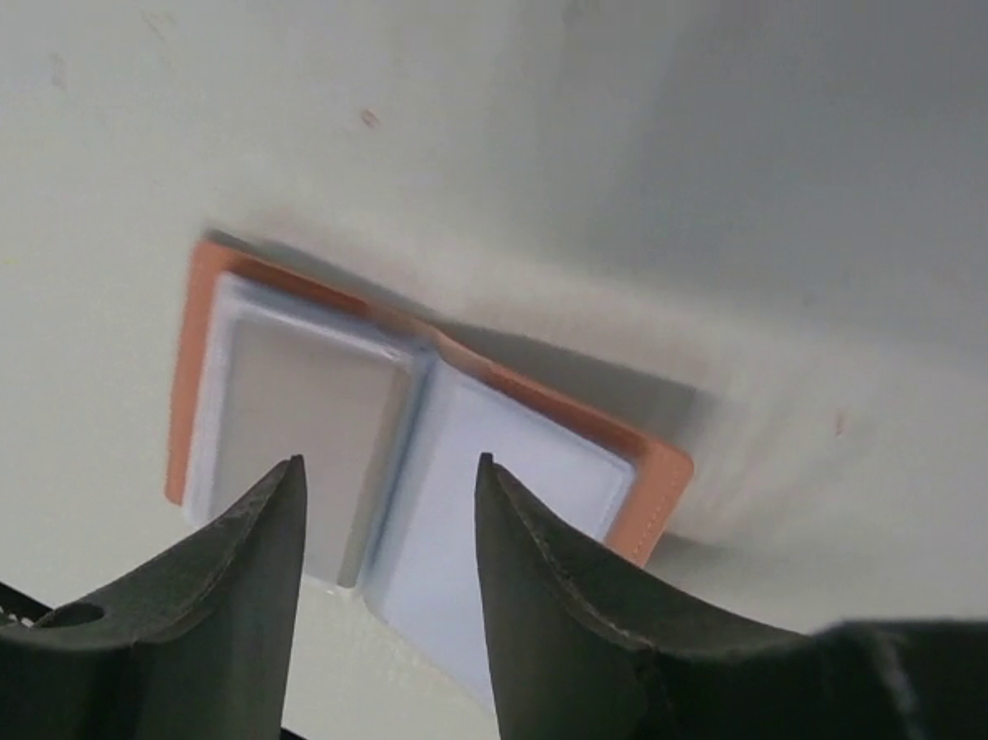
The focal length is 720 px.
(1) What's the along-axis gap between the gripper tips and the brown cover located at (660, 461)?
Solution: 2.3 centimeters
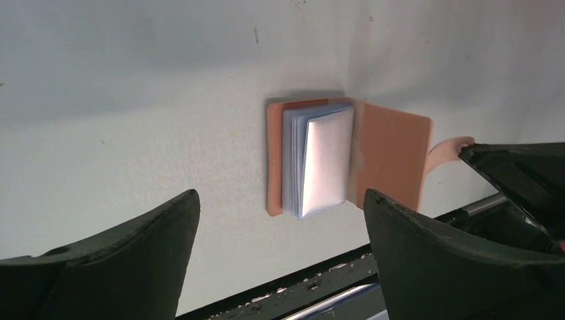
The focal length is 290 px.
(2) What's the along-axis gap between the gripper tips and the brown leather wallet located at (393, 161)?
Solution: 6.2 centimeters
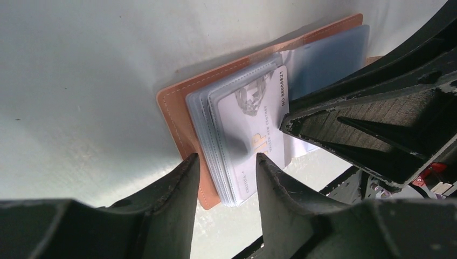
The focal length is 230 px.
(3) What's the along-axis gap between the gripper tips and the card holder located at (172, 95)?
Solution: 1.3 centimeters
